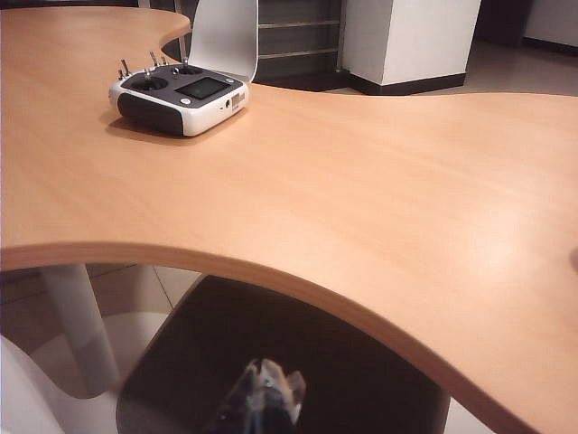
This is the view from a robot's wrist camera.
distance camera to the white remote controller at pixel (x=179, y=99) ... 0.563 meters.
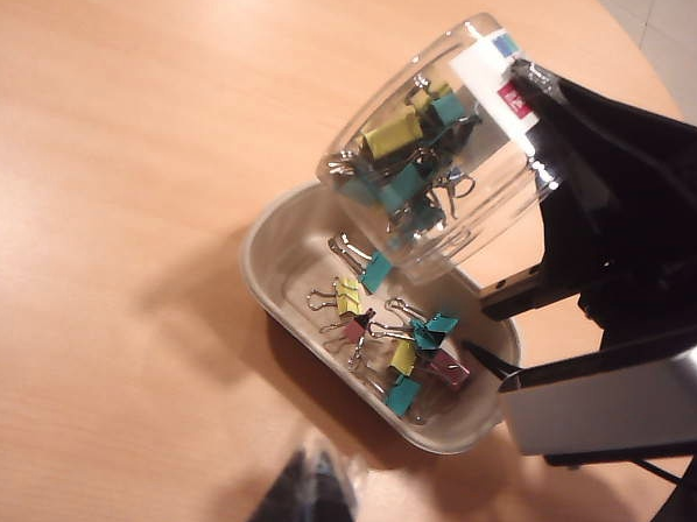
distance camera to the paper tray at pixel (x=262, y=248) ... 0.338 meters.
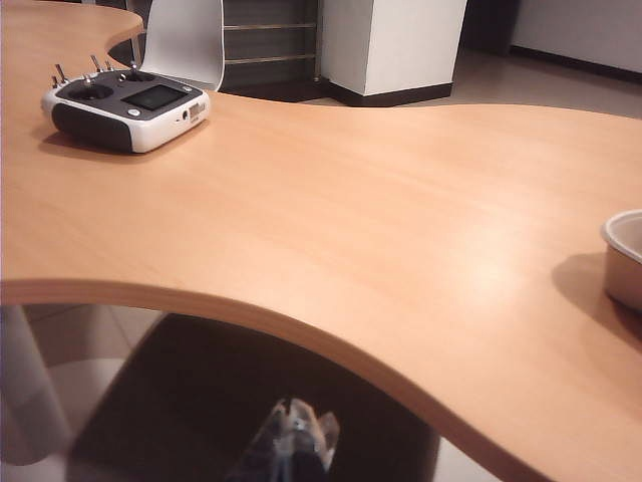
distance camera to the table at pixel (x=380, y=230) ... 0.429 meters.
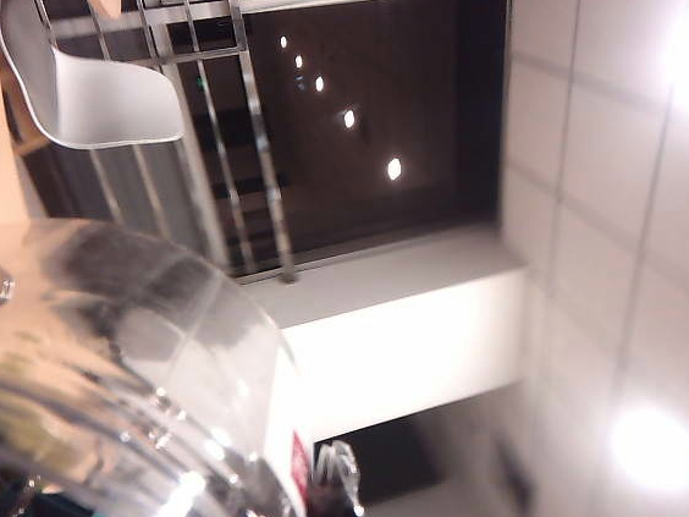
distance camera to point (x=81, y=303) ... 0.095 meters.
